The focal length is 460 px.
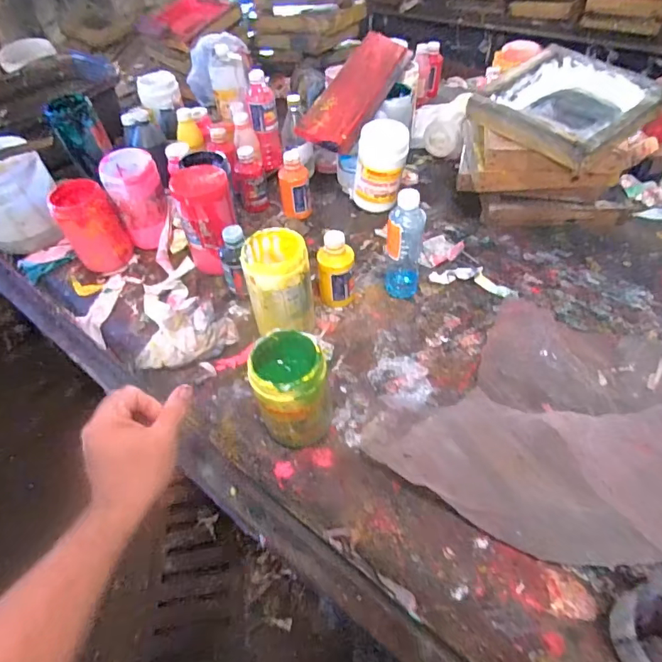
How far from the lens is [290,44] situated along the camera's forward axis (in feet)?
4.816

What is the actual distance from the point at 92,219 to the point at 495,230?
2.482 ft

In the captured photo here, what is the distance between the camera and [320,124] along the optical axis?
904mm

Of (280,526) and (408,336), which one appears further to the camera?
(408,336)

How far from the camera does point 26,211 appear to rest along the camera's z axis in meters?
0.884

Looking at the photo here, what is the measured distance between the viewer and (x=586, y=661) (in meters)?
0.463

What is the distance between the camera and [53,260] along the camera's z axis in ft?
3.021

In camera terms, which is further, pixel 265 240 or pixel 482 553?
pixel 265 240

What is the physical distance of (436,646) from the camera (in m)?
0.474

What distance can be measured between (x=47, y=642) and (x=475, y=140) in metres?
0.953

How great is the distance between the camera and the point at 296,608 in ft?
4.474

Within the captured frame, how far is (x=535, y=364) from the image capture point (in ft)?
2.195

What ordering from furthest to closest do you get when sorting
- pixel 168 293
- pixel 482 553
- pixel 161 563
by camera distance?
pixel 161 563 → pixel 168 293 → pixel 482 553

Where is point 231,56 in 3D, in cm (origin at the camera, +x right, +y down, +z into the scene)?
(-23.6, -64.9, 109.4)

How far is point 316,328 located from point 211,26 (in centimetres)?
111.8

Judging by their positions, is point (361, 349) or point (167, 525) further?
point (167, 525)

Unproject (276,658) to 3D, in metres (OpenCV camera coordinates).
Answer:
(-0.153, 0.913, 1.289)

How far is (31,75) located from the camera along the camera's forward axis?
4.222ft

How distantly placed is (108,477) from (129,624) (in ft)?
4.134

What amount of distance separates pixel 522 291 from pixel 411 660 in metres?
0.583

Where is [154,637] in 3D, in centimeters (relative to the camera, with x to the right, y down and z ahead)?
(-51.7, 89.7, 135.2)

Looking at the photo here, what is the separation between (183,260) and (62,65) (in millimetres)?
895

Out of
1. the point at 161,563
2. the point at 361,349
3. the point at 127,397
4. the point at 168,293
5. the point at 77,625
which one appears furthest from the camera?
the point at 161,563
